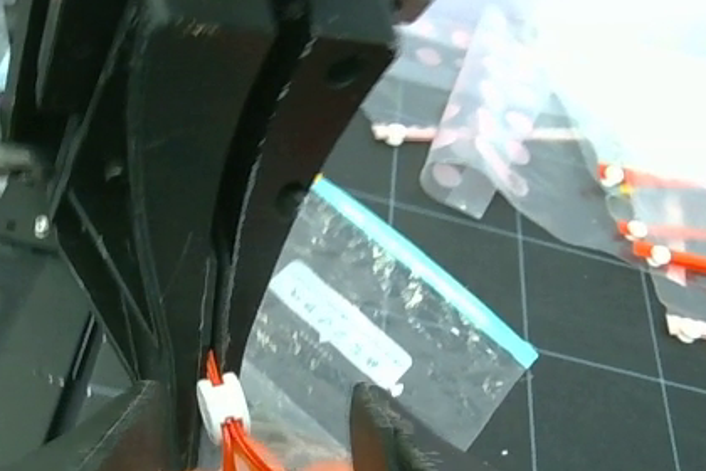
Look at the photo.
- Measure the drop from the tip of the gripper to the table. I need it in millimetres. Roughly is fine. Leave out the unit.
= 234
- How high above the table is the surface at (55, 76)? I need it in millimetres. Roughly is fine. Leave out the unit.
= 277
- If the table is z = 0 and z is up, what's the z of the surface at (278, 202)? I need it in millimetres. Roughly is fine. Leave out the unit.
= 259
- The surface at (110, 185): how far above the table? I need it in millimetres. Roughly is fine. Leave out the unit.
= 241
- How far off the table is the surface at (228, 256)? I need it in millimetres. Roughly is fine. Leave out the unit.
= 248
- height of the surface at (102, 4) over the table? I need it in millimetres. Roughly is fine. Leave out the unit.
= 296
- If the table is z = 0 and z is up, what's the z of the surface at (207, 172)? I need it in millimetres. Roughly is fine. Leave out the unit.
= 270
